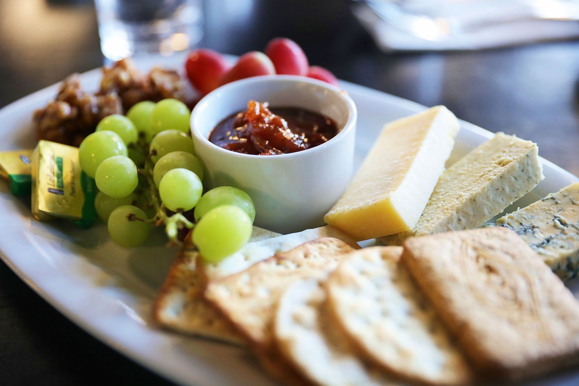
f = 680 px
How far from the bunch of green grapes near <162, 182> is the cracker near <269, 251>?
[A] 2.6 cm
[B] 4.9 cm
[C] 9.4 cm
=> B
Based on this photo, what's the distance between the crumbly pale cheese slice near <478, 187> and the white ramekin near <282, 174>?
[A] 8.0 cm
[B] 3.2 cm
[C] 5.1 cm
[D] 12.5 cm
=> A
How wide must the gripper open to fit around the white ramekin?
[A] 10.5 cm
[B] 7.1 cm
=> B
